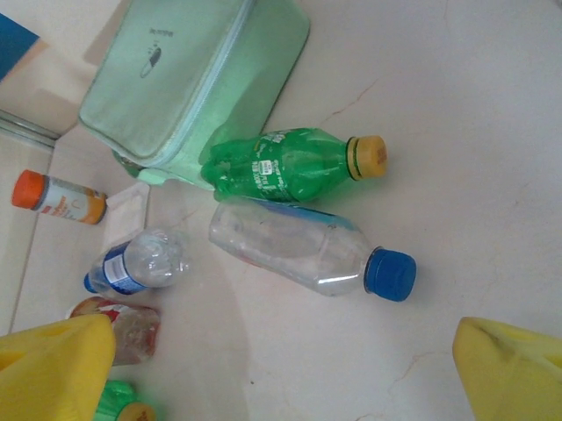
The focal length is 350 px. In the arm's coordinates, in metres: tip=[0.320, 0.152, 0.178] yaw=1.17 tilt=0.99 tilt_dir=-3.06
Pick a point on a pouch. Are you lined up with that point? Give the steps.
Pouch: at (193, 79)
Where the gripper would land, going straight down: (431, 339)
Gap right in the image: about -0.147 m
Gap up in the image: about 0.215 m
Image right, in the arm's axes = (cos(yaw), sin(yaw)) = (cos(1.17), sin(1.17)) = (0.390, 0.921)
Image up, in the arm's axes = (-sin(yaw), cos(yaw)) = (-0.921, 0.390)
Move = gap right * image right + gap up * image up = -0.147 * (0.390, 0.921) + 0.215 * (-0.921, 0.390) = (-0.255, -0.052) m
New position = tip + move = (0.320, 0.152) + (-0.255, -0.052) = (0.065, 0.100) m
Length of the move = sqrt((-0.255)^2 + (-0.052)^2) = 0.260 m
Lined up (within 0.02 m)? 0.260 >= 0.02, so no
